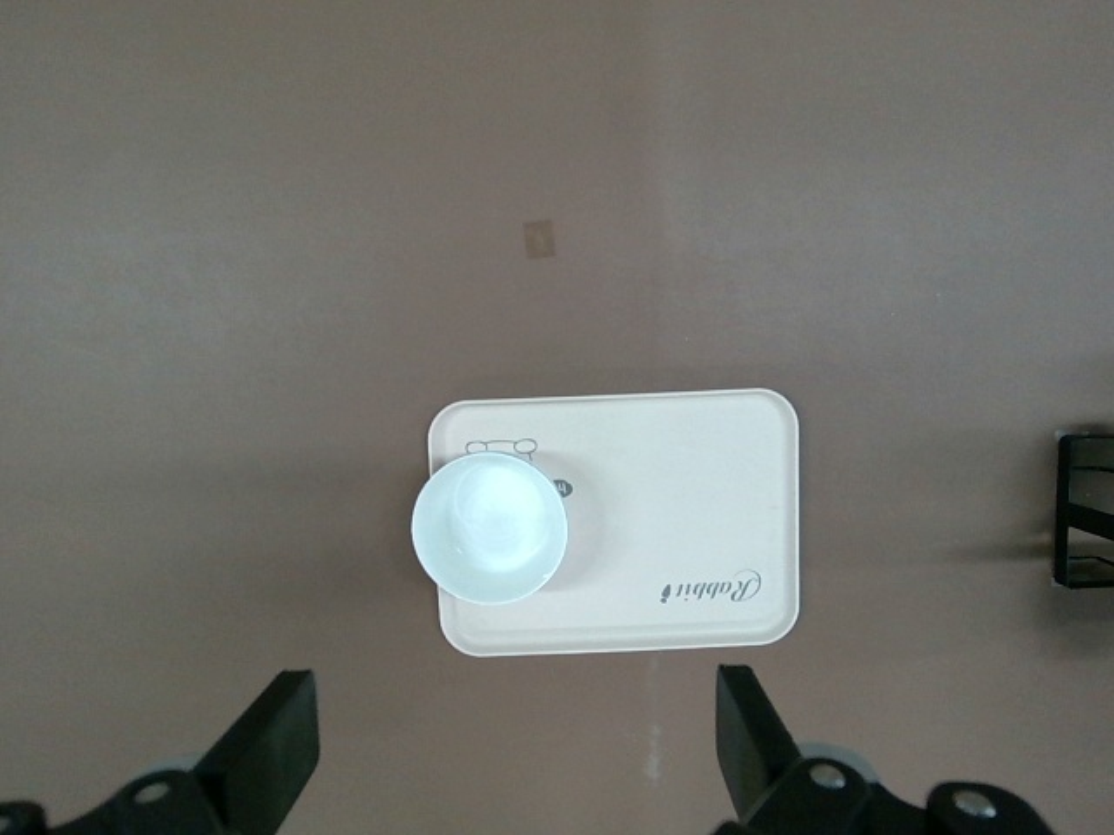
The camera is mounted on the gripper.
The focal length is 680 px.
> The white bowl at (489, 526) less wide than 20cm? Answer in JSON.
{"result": true}
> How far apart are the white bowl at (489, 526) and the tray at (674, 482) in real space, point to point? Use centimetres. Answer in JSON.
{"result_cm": 15.8}
